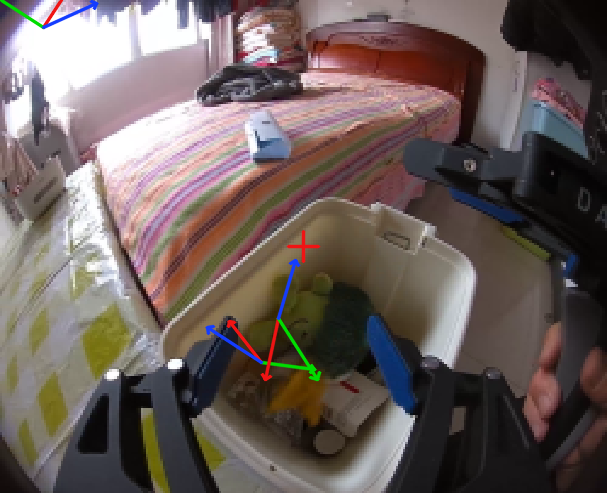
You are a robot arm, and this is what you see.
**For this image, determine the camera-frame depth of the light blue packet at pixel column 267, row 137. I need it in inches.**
about 10.6 inches

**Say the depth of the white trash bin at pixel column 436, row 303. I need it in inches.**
about 7.8 inches

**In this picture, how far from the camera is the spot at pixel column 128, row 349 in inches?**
about 5.1 inches

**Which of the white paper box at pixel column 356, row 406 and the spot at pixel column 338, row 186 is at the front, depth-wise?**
the white paper box at pixel column 356, row 406

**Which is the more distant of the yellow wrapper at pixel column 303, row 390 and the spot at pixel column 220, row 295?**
the yellow wrapper at pixel column 303, row 390

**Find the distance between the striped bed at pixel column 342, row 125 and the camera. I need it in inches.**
about 15.9 inches

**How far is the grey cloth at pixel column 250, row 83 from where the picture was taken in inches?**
about 25.1 inches

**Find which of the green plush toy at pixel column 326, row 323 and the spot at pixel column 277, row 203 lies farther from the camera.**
the spot at pixel column 277, row 203

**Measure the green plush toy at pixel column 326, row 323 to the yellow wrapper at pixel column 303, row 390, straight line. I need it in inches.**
about 2.8 inches

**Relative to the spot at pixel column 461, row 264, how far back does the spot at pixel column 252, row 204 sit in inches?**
about 3.5 inches

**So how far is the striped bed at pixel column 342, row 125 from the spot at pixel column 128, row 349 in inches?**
about 18.8 inches

